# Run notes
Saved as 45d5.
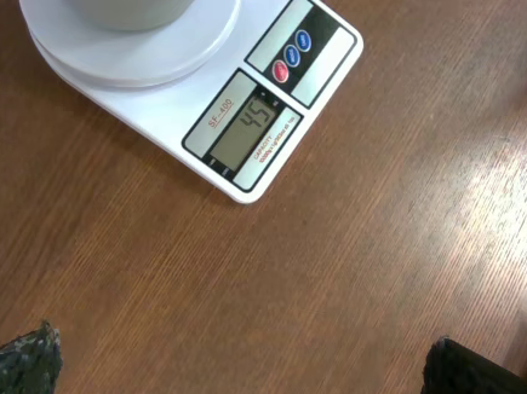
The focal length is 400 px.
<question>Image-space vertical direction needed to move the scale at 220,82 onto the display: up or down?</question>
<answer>down</answer>
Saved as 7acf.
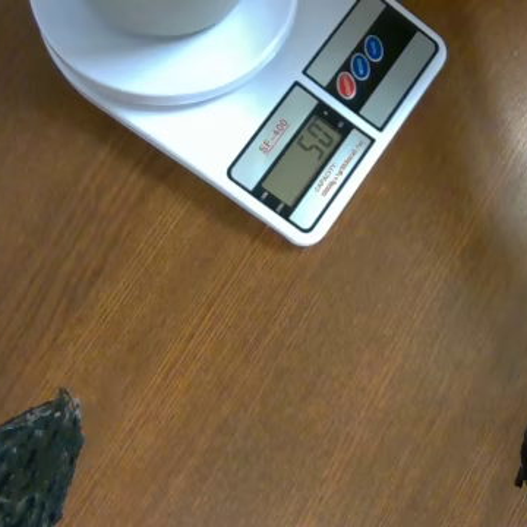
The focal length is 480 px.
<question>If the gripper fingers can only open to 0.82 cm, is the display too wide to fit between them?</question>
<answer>yes</answer>
